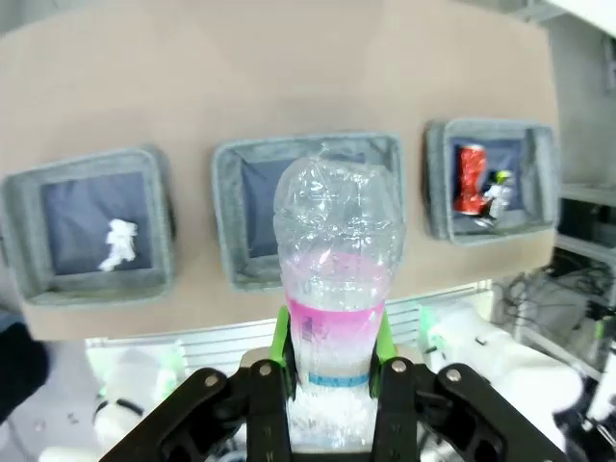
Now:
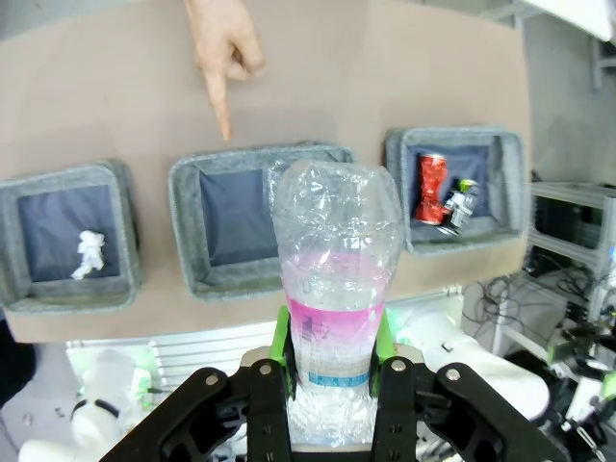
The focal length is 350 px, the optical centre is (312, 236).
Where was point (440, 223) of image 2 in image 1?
[479, 214]
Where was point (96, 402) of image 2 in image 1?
[119, 402]
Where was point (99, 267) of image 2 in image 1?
[130, 258]
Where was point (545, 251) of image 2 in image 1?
[564, 252]
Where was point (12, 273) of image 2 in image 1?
[34, 266]
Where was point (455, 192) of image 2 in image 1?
[492, 184]
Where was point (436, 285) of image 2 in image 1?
[473, 278]
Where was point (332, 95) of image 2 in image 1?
[373, 85]
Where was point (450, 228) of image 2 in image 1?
[489, 219]
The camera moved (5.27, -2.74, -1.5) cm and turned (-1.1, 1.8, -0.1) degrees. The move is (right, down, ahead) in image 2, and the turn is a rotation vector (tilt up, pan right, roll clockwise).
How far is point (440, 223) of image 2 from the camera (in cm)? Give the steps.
Same point in image 1: (479, 214)
Lens distortion: too large to triangulate
Depth by eye ~ 63.6 cm
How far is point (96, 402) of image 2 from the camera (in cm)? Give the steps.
Same point in image 1: (119, 402)
Lens distortion: too large to triangulate
Depth by eye ~ 54.5 cm
